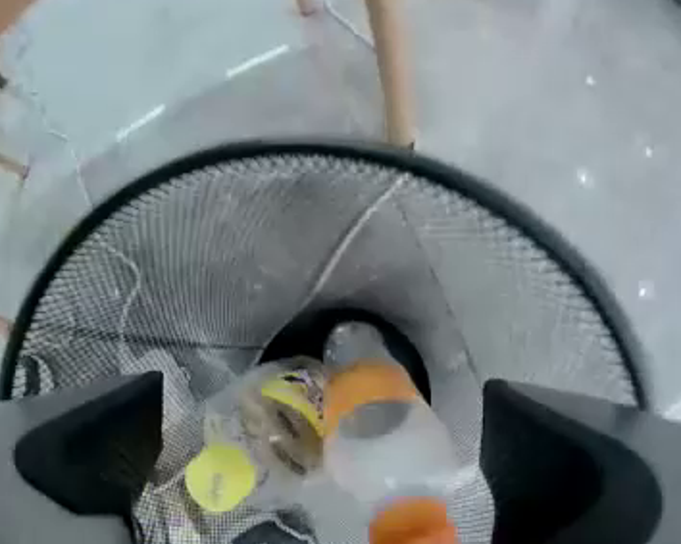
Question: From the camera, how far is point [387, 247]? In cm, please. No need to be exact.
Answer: 35

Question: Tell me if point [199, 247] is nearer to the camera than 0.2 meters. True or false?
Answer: False.

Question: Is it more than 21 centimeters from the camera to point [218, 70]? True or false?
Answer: True.

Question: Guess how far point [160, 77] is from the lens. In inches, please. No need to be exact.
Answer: 19

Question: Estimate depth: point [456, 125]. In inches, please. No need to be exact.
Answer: 15

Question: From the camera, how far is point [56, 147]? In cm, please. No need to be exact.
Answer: 50

